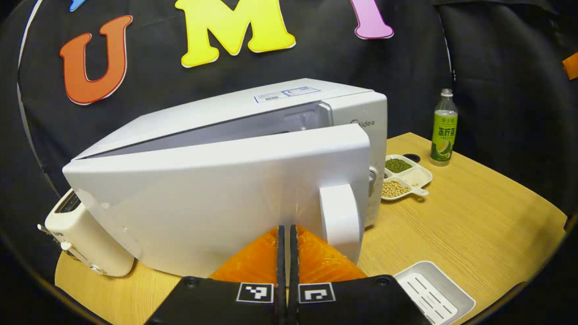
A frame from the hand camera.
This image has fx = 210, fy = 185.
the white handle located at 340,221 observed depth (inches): 5.0
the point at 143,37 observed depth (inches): 15.0
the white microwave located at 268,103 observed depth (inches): 8.8
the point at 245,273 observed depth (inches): 3.6
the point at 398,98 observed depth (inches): 25.4
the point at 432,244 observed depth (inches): 9.7
